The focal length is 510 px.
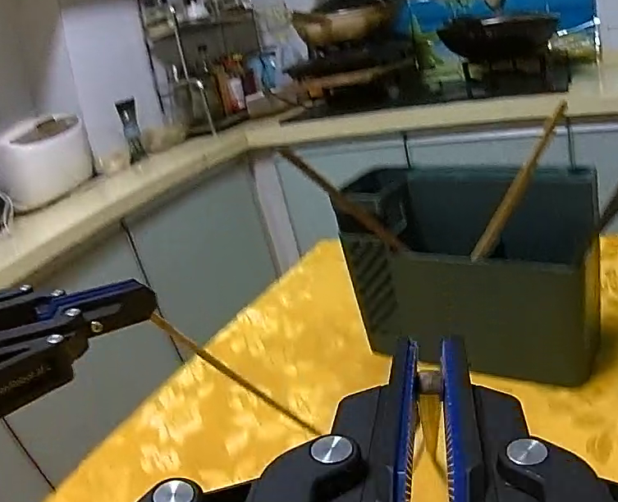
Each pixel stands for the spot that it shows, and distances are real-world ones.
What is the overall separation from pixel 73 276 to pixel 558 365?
83.8cm

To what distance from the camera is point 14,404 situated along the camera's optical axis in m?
0.167

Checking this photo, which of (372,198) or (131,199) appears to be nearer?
(372,198)

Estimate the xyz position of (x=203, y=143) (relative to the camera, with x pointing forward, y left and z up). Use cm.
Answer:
(135.2, 29.6, 28.6)

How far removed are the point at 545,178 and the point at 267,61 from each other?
4.909 feet

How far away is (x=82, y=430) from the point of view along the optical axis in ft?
2.871

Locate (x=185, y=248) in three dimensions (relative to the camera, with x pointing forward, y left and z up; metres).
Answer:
(1.147, 0.286, 0.003)

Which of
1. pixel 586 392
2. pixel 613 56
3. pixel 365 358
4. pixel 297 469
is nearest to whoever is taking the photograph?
pixel 297 469

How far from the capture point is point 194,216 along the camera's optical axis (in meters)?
1.170

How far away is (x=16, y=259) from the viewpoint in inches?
30.57

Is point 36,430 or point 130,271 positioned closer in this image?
point 36,430

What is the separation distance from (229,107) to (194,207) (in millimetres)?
553

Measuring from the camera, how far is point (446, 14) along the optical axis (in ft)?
4.678

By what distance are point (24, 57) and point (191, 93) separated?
575 millimetres

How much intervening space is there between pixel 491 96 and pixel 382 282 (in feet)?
2.592

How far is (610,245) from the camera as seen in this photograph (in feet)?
1.732

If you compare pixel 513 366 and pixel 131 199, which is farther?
pixel 131 199

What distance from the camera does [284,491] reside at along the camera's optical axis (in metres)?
0.068

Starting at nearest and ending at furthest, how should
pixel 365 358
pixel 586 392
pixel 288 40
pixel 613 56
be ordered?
pixel 586 392 → pixel 365 358 → pixel 613 56 → pixel 288 40

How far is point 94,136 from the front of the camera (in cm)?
133.4

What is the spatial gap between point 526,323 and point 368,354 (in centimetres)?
17.4

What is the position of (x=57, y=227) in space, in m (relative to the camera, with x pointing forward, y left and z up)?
(0.896, 0.493, 0.039)

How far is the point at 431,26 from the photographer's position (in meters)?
1.469
